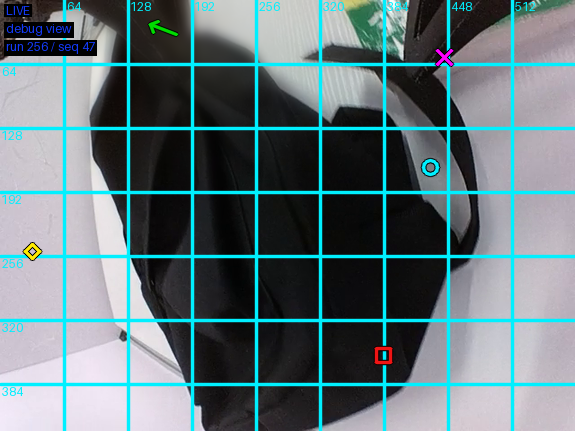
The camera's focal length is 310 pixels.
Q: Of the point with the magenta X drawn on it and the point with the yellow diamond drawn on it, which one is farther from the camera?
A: point with the yellow diamond drawn on it
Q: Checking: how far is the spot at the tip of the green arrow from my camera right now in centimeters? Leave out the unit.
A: 6.3
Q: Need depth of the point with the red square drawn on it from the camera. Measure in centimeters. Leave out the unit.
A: 11.9
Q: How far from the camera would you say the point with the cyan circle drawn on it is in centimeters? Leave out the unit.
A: 17.1
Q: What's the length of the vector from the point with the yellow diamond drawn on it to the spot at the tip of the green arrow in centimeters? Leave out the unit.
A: 70.6
